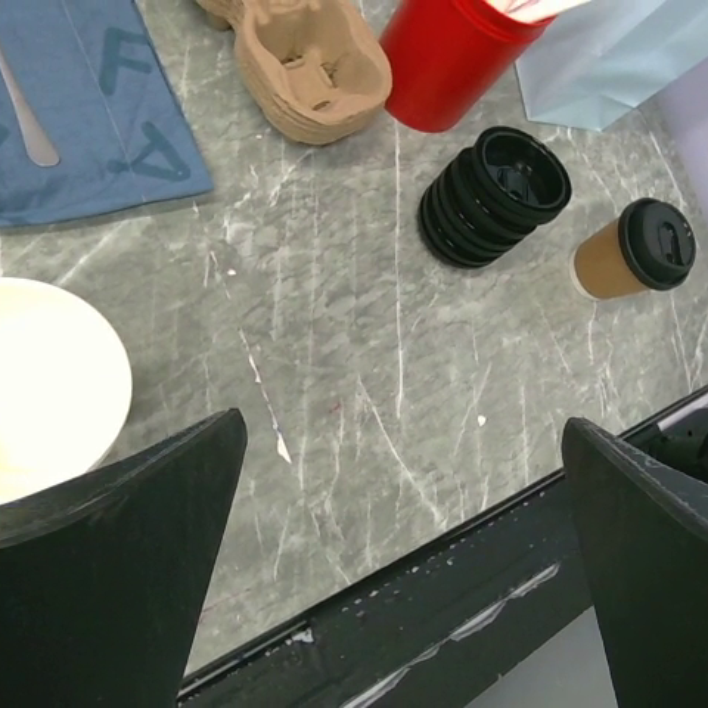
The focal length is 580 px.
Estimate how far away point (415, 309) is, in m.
0.508
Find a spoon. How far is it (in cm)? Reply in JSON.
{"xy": [37, 143], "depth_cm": 39.2}
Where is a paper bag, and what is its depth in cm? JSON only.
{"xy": [608, 55], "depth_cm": 52.5}
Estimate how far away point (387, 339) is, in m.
0.490
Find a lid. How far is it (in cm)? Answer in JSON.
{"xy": [657, 239], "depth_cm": 51.7}
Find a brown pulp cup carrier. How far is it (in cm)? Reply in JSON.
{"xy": [313, 62], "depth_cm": 47.6}
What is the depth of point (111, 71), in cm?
42.4
